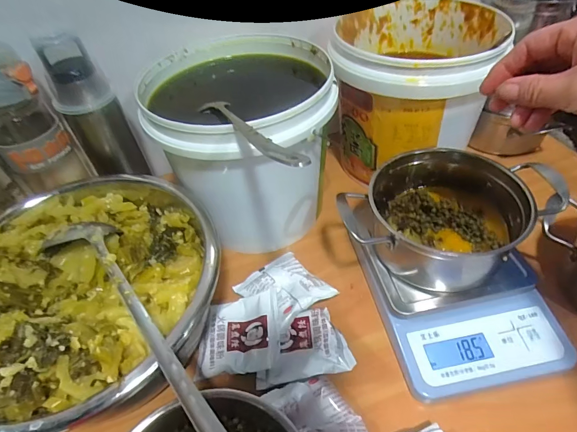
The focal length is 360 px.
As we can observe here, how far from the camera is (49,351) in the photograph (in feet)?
0.83

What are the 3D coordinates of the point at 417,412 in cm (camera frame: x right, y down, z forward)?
(11.7, 18.0, 33.3)

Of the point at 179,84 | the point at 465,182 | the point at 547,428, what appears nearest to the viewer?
the point at 547,428

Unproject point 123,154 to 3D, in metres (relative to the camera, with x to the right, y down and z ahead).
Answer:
(-0.207, -0.077, 0.459)

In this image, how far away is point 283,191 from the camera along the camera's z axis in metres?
0.41

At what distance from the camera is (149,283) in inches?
12.53

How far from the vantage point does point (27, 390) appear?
0.26 metres

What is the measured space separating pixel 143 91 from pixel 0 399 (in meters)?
0.30

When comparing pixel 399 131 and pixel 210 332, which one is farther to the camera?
pixel 399 131

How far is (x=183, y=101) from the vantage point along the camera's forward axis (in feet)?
1.54

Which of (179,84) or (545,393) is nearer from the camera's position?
(545,393)

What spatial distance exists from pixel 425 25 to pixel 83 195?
515mm

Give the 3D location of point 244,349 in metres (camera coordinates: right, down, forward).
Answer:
(-0.043, 0.133, 0.361)

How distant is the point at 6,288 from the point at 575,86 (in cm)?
42.9

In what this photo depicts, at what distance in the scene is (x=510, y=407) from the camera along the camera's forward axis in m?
0.33

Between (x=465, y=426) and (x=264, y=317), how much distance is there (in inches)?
8.15

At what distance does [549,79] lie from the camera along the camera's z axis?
23.7cm

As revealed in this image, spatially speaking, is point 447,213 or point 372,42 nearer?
point 447,213

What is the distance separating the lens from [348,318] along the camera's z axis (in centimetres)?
40.2

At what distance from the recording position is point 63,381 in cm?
26.1

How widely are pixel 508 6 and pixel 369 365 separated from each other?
46.8 centimetres

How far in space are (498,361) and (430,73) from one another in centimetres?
28.8

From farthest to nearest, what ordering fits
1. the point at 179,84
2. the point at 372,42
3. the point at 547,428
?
the point at 372,42 → the point at 179,84 → the point at 547,428
